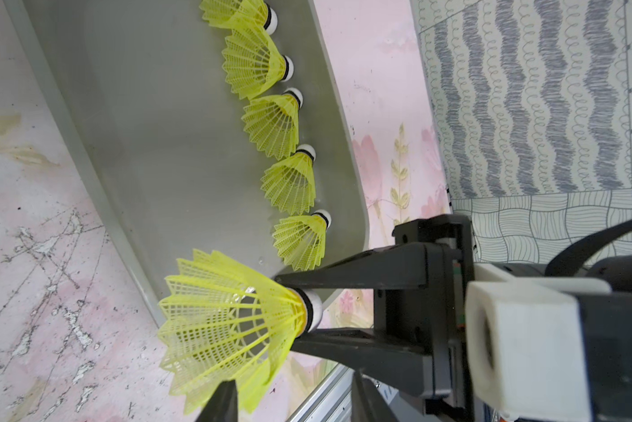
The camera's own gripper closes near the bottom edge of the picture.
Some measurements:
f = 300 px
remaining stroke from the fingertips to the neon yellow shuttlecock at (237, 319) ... 4.3 cm
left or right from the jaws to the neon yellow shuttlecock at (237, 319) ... left
